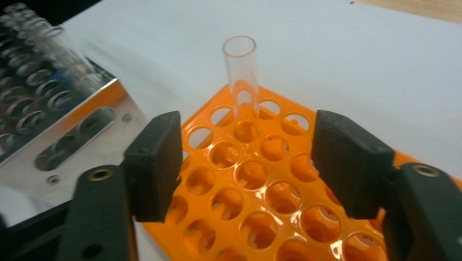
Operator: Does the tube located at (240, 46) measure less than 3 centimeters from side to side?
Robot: yes
